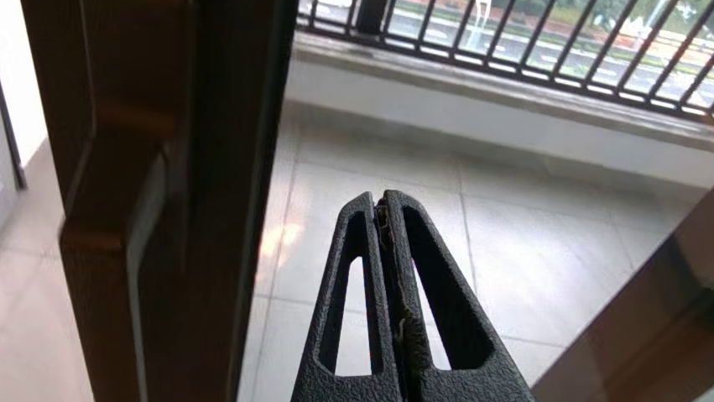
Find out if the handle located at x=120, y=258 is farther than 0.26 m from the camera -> nope
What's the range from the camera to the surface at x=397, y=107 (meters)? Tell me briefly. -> Looks like 1.96 m.
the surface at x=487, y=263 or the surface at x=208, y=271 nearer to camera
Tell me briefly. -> That's the surface at x=208, y=271.
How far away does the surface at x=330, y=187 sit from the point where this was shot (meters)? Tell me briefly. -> I'd say 1.79 m.
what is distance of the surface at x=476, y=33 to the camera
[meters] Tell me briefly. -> 1.91 m, roughly.
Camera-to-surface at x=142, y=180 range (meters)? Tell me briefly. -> It's roughly 0.17 m from the lens.
